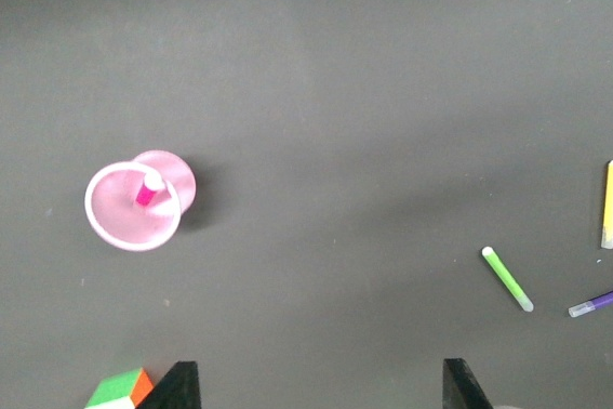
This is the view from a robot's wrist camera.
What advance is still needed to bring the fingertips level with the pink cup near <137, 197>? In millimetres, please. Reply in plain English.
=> The along-axis distance from the fingertips to the pink cup near <137, 197> works out to 324 mm.
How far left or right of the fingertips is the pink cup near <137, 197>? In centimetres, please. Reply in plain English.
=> Lining my fingers up with the pink cup near <137, 197> takes a sideways move of 23.5 cm left.
